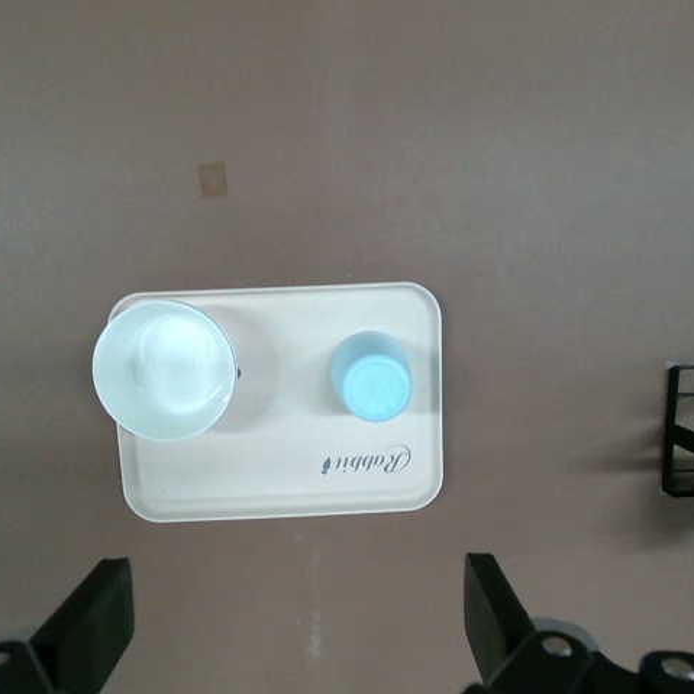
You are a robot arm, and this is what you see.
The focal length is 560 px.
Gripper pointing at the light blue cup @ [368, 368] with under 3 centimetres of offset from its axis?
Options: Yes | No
No
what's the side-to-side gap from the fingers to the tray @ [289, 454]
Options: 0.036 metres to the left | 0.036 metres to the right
0.036 metres to the left
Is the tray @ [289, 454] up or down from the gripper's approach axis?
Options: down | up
down
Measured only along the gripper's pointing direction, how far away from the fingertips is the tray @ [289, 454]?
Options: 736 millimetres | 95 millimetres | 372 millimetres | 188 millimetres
372 millimetres
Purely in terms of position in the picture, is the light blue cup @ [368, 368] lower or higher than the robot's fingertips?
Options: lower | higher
higher
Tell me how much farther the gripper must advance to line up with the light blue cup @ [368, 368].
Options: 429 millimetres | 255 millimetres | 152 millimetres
255 millimetres
